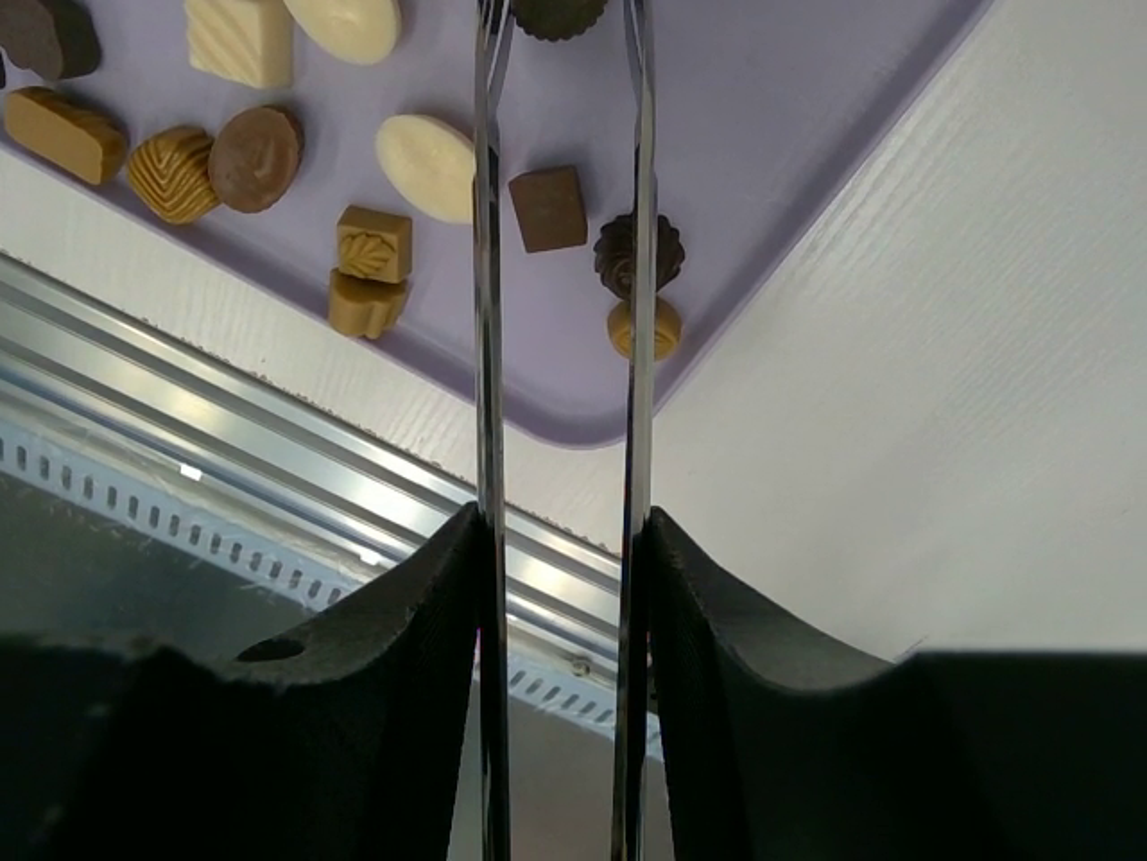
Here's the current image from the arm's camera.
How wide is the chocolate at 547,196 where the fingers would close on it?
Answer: 21 mm
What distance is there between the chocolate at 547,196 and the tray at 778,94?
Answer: 73 mm
